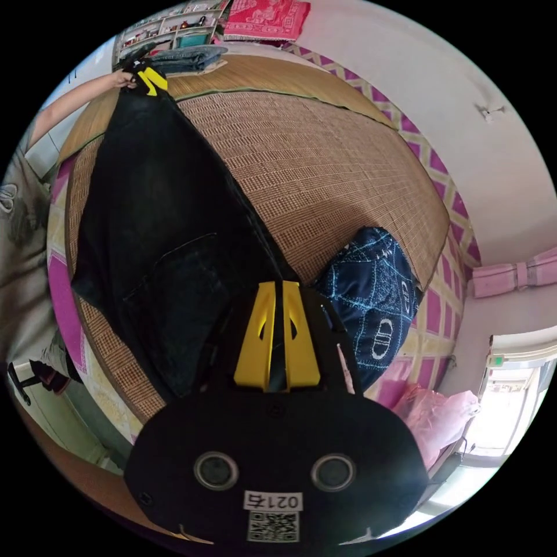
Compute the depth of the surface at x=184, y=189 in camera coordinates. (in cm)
27.1 centimetres
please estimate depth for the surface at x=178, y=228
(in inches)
10.2 inches
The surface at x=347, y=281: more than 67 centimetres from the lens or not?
no
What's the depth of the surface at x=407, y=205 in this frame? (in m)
0.622 metres
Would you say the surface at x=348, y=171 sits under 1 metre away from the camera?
yes
